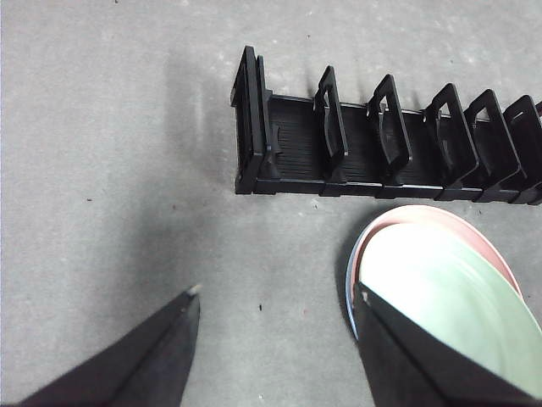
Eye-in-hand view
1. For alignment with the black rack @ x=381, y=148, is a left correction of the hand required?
no
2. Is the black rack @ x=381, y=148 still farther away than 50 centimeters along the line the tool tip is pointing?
no
